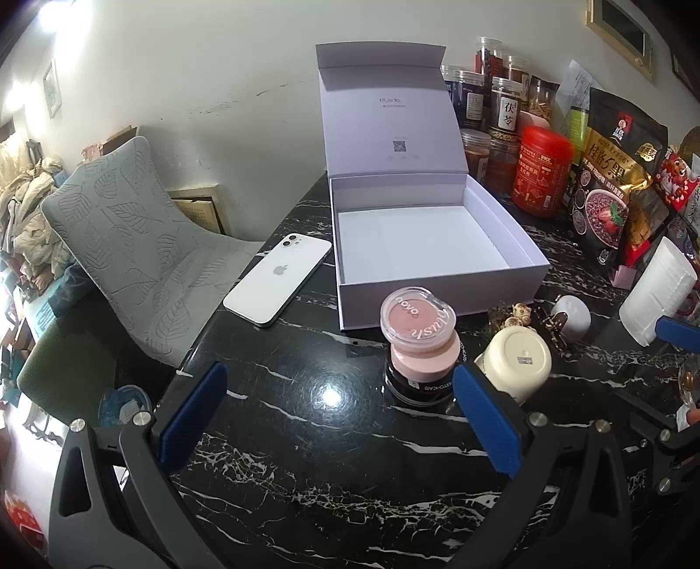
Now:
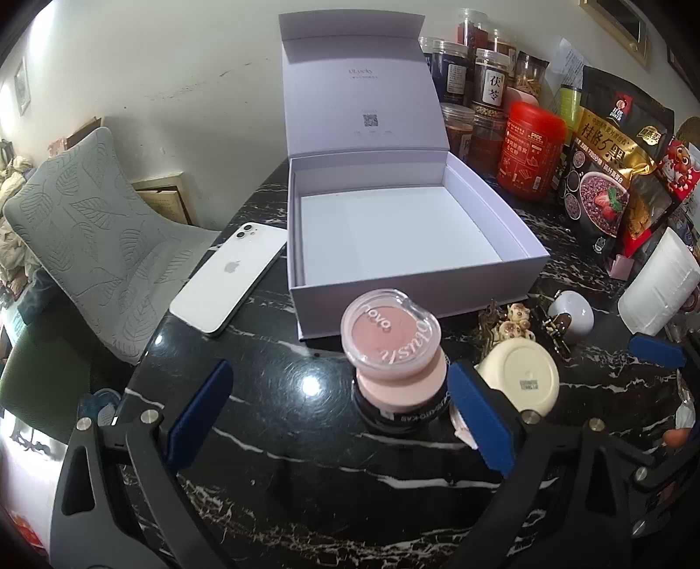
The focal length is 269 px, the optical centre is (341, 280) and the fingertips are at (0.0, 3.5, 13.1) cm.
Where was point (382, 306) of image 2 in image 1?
[411, 299]
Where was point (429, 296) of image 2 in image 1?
[449, 296]
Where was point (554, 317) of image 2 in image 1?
[553, 316]
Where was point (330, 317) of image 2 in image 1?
[368, 310]
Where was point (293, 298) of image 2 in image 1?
[339, 294]
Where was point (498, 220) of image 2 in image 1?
[508, 235]
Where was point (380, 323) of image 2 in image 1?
[410, 311]
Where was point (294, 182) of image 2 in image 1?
[333, 200]
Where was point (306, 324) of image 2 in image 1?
[348, 316]
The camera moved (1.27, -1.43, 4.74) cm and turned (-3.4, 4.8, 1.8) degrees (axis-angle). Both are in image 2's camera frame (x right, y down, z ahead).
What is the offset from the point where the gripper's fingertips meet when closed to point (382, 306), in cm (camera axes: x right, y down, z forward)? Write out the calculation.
Match in image 1: (411, 299)
Lens distortion: small
Corrected for the turn = (411, 299) rotated by (3.4, -4.8, -1.8) degrees = (388, 281)
Parallax in y = 281 - 306 = -25 px
Pixels from centre = 281 - 280 = 1 px
Depth = (focal length * move down - pixels from centre * move ahead) / parallax = (269 * (-1.43) - 1 * 4.74) / (-25) = (-384.67 - 4.74) / (-25) = -389.41 / (-25) = 15.6 cm
Right of the camera = (x - centre x) * depth / focal length = (382 - 341) * 15.6 / 269 = 2.4 cm
Down from the camera = (y - centre y) * depth / focal length = (306 - 280) * 15.6 / 269 = 1.5 cm
From the fingertips = (right, down, depth) - fingertips = (2.4, 1.5, 15.6) - (0.0, 3.5, 13.1) = (2.4, -2.0, 2.5) cm
Would the fingertips close on that exact spot? no
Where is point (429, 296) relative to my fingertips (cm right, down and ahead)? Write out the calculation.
Match in image 1: (449, 296)
Lens distortion: small
Corrected for the turn = (449, 296) rotated by (3.4, -4.8, -1.8) degrees = (424, 277)
Parallax in y = 277 - 296 = -19 px
Pixels from centre = 277 - 280 = -3 px
Depth = (focal length * move down - pixels from centre * move ahead) / parallax = (269 * (-1.43) - (-3) * 4.74) / (-19) = (-384.67 - (-14.22)) / (-19) = -370.45 / (-19) = 19.5 cm
Right of the camera: about 6.6 cm
Down from the camera: about 1.2 cm
From the fingertips = (right, down, depth) - fingertips = (6.6, 1.2, 19.5) - (0.0, 3.5, 13.1) = (6.6, -2.3, 6.4) cm
Would the fingertips close on that exact spot? no
